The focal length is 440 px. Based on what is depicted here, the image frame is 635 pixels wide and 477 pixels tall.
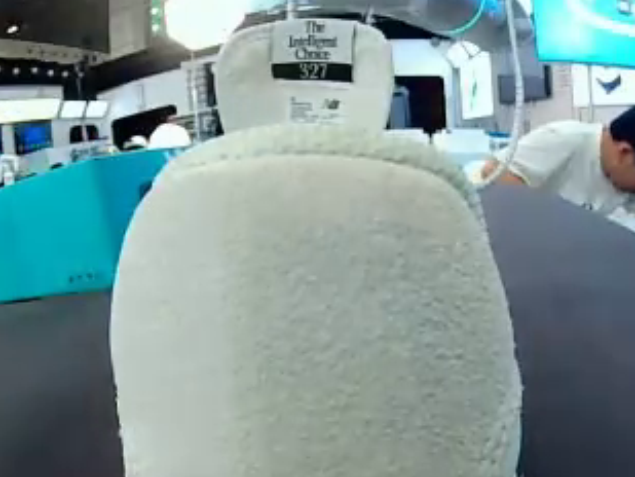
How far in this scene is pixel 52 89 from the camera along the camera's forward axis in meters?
6.228

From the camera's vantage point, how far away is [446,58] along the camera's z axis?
610.2cm

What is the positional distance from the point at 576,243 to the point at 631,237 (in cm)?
11.7

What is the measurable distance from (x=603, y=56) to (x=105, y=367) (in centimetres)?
170.5

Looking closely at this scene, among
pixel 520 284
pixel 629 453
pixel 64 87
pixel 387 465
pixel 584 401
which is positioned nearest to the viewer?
pixel 387 465

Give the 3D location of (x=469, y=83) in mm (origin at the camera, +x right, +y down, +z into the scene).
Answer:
(2131, -2360, 5830)

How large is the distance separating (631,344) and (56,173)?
51.7 cm

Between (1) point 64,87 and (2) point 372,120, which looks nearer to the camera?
(2) point 372,120

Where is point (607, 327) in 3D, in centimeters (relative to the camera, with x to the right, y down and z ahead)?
(19.7, 5.2, 24.5)

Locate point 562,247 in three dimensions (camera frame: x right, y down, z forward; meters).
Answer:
(0.274, -0.001, 0.439)

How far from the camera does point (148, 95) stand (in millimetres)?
6496

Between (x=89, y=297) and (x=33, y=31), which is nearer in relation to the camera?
(x=89, y=297)

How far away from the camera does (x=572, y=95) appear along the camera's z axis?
4.059m

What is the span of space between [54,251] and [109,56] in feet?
24.289

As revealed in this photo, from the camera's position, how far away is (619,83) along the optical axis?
10.459ft

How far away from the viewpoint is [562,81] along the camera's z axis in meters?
4.234

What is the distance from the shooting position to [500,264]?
0.392 metres

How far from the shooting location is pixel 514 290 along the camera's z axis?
0.323m

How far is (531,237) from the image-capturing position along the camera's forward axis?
1.599 ft

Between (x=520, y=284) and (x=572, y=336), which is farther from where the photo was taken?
(x=520, y=284)

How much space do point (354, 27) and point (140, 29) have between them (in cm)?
741.2

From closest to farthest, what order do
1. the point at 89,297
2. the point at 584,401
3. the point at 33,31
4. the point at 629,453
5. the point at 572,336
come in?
1. the point at 629,453
2. the point at 584,401
3. the point at 572,336
4. the point at 89,297
5. the point at 33,31

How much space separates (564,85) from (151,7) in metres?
5.890
